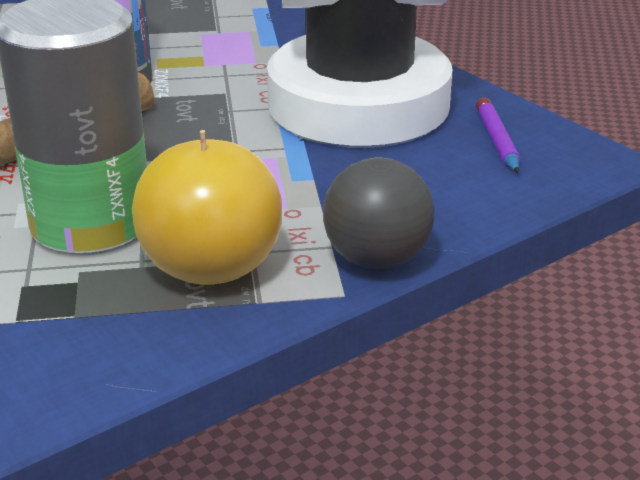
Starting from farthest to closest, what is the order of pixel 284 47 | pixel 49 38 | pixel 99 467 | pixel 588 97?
pixel 588 97, pixel 284 47, pixel 49 38, pixel 99 467

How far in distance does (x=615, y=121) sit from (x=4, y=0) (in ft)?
4.713

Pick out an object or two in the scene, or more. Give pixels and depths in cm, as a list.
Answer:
- ball (378, 213): 52.3 cm

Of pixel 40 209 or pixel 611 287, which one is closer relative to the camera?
pixel 40 209

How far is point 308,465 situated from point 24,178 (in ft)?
2.649

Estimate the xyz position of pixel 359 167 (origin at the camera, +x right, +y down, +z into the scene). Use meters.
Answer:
(0.020, -0.036, 0.537)

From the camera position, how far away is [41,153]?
1.760ft

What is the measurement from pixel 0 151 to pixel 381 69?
23.5 cm

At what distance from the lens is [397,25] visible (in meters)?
0.660

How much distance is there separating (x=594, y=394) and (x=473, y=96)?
76.9cm

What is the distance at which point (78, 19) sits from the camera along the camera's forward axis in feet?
1.717

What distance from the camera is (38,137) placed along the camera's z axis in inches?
20.94

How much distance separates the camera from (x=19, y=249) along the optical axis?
0.575 meters

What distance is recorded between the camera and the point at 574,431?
1.342 metres

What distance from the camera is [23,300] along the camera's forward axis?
53.6 cm

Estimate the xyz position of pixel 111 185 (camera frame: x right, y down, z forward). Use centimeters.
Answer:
(-10.6, -2.8, 55.1)

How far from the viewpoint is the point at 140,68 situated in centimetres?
73.6

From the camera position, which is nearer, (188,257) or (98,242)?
(188,257)
